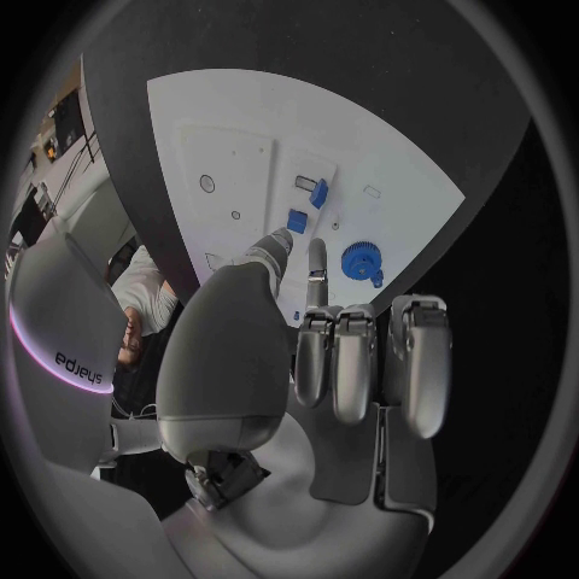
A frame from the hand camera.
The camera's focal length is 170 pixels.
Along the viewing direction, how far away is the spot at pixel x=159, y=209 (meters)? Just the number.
0.221
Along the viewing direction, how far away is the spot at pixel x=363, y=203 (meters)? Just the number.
0.170
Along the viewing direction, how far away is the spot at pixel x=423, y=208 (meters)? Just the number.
0.150
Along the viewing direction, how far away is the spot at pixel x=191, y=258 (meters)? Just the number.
0.307
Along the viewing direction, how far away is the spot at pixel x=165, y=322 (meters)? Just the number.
0.754
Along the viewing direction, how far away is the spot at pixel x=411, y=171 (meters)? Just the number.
0.128
